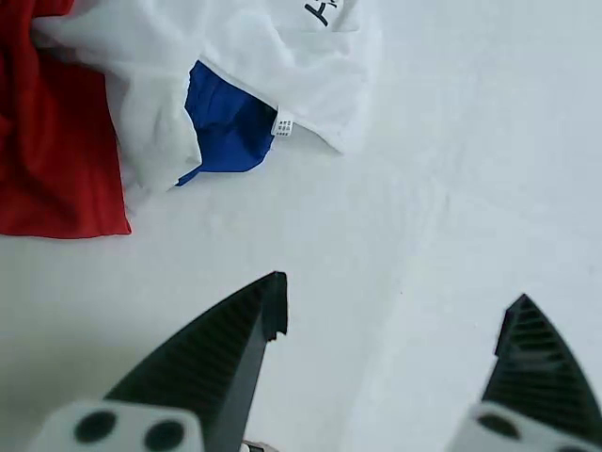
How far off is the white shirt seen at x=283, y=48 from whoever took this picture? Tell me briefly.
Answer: In camera coordinates, the white shirt seen at x=283, y=48 has a depth of 27.7 centimeters.
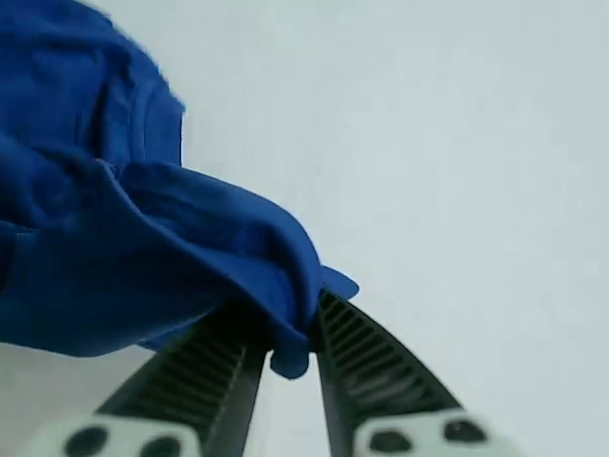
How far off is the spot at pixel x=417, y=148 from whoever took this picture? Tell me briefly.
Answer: In camera coordinates, the spot at pixel x=417, y=148 has a depth of 30.0 centimeters.
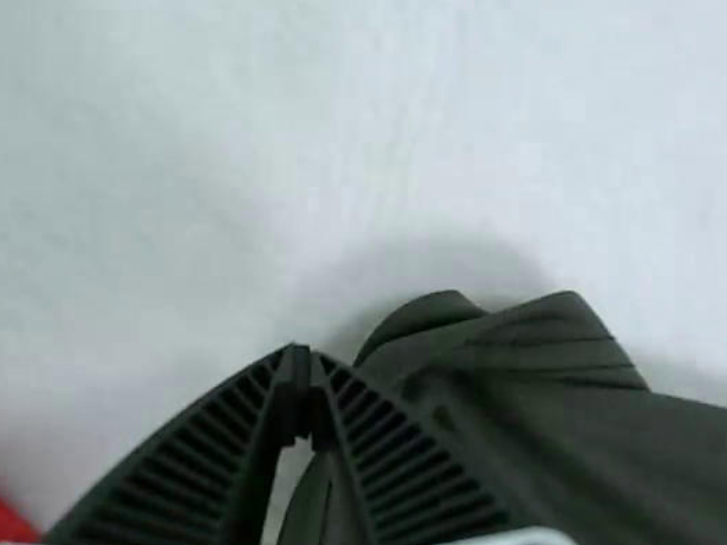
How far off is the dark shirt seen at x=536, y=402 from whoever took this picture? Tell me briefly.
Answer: In camera coordinates, the dark shirt seen at x=536, y=402 has a depth of 15.1 centimeters.
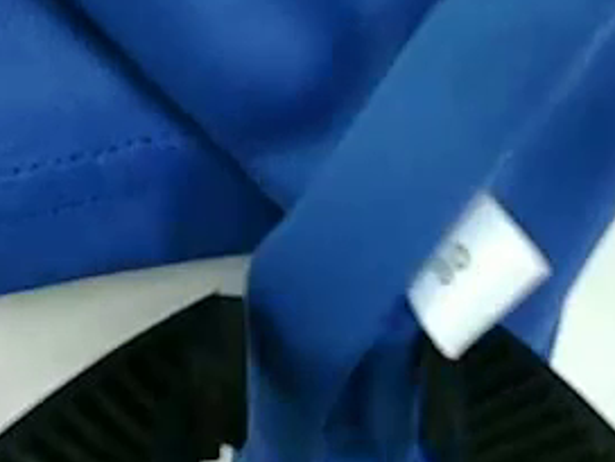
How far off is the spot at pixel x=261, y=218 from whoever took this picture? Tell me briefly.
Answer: In camera coordinates, the spot at pixel x=261, y=218 has a depth of 14.7 centimeters.
